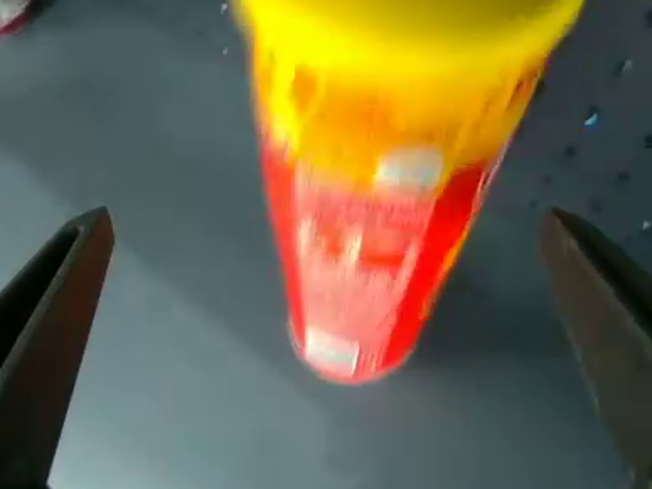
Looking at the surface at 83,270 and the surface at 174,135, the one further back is the surface at 174,135.
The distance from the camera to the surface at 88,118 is 35.2 cm.
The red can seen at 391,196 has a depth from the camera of 13.0 cm.
